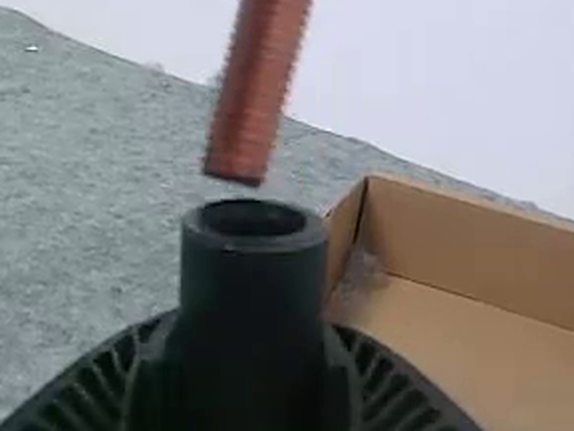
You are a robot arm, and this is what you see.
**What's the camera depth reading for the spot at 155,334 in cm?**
11.6

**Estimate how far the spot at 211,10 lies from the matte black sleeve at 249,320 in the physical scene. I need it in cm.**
47.5

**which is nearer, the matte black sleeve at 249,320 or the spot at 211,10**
matte black sleeve at 249,320

